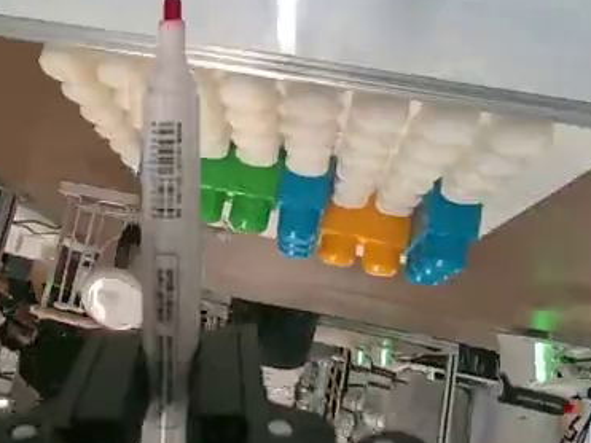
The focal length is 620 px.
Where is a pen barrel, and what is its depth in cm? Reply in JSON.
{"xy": [161, 254], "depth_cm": 12.6}
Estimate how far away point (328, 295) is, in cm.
123.0
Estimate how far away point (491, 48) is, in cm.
22.8
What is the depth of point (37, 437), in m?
0.101
